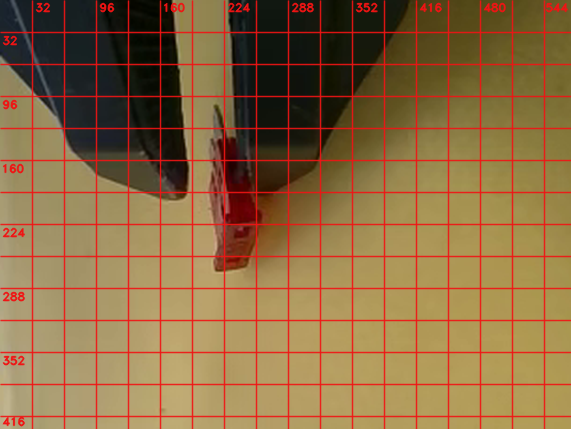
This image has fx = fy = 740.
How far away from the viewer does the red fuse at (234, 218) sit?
Roughly 0.100 m
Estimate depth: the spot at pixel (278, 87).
Roughly 0.073 m
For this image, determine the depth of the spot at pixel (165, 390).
Roughly 0.152 m
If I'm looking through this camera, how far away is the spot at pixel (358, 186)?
Roughly 0.090 m
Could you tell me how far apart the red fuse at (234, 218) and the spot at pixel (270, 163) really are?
Roughly 0.013 m
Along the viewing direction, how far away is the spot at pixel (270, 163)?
Roughly 0.090 m
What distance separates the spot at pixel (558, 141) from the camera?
Roughly 0.067 m
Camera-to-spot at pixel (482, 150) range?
Roughly 0.074 m
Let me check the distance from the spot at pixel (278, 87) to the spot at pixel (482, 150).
Roughly 0.021 m
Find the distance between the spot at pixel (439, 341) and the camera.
Roughly 0.084 m
